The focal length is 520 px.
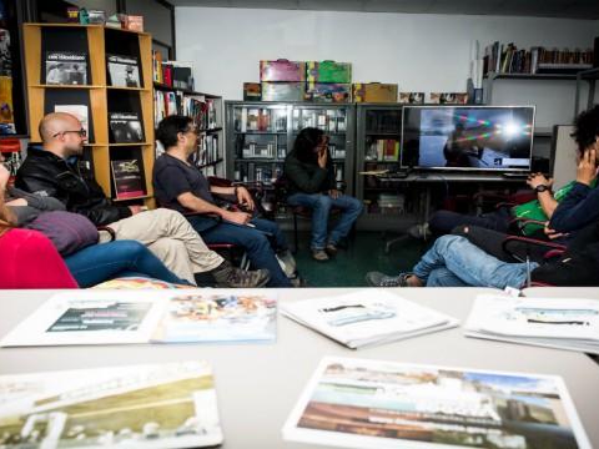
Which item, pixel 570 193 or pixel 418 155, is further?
pixel 418 155

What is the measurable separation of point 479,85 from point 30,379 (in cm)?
558

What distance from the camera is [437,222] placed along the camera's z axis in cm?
358

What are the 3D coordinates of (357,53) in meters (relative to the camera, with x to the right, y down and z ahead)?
(0.65, -1.90, 5.73)

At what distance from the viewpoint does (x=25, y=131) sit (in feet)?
10.6

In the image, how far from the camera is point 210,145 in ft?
16.9

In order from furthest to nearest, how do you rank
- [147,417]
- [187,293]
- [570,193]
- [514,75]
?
1. [514,75]
2. [570,193]
3. [187,293]
4. [147,417]

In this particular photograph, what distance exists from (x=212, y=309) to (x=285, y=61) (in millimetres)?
4849

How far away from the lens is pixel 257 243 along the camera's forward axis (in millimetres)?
3222

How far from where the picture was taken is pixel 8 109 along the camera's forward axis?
3083 mm

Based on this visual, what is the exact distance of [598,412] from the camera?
63cm

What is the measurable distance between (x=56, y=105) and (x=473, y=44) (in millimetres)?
4396

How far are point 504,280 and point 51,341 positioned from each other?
1738 millimetres

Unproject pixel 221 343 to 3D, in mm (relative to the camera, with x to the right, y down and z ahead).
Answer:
(-123, 189, 825)

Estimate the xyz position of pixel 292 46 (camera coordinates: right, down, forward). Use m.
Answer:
(-0.07, -1.96, 5.73)

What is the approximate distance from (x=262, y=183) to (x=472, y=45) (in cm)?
280

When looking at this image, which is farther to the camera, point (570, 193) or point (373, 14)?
point (373, 14)

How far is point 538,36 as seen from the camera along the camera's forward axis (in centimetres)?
572

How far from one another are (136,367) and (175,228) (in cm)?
211

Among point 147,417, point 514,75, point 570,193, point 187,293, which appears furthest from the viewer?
point 514,75

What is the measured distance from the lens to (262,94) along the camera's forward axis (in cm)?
545

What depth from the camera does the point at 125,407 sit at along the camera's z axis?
626 millimetres
